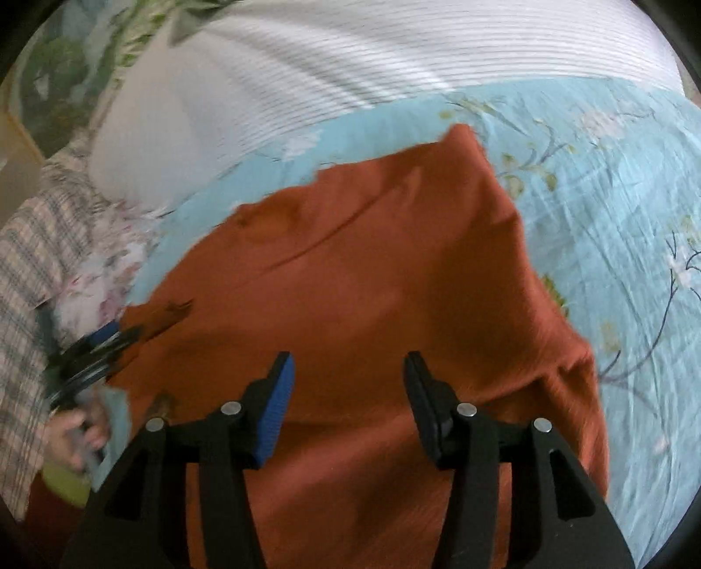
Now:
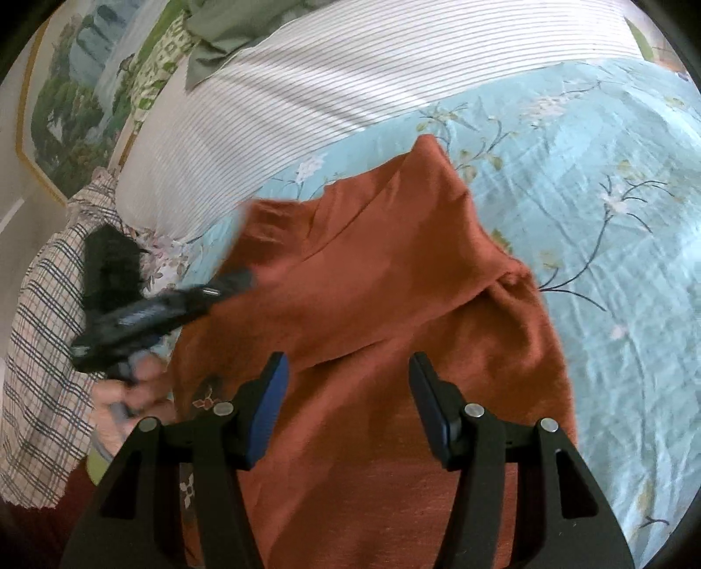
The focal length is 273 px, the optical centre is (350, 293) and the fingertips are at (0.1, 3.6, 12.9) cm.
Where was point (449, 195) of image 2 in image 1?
[492, 215]
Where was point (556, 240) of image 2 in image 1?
[620, 309]
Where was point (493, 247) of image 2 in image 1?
[550, 306]
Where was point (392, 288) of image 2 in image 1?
[404, 331]
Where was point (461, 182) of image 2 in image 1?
[507, 198]
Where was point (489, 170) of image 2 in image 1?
[540, 189]
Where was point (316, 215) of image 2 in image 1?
[302, 207]
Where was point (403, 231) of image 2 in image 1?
[422, 254]
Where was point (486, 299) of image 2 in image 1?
[534, 386]
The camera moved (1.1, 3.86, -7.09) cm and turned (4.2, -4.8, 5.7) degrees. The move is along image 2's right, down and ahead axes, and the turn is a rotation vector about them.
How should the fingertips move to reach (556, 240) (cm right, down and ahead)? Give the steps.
Match in image 1: (620, 309)
Lens distortion: too large to triangulate
Depth ≈ 15.3 cm
Right of the camera ≈ 15.0 cm
Down from the camera ≈ -3.9 cm
From the fingertips = (right, down, depth) − fingertips = (15.0, -3.9, 15.3) − (0.1, 3.6, 12.9) = (14.9, -7.5, 2.4) cm
If I closed now, would that point be between the fingertips? no
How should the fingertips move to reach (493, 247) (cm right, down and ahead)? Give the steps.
Match in image 1: (550, 306)
Lens distortion: too large to triangulate
Depth ≈ 17.0 cm
Right of the camera ≈ 10.0 cm
Down from the camera ≈ -3.3 cm
From the fingertips = (right, down, depth) − fingertips = (10.0, -3.3, 17.0) − (0.1, 3.6, 12.9) = (9.9, -6.9, 4.1) cm
If I closed now, would that point be between the fingertips? no
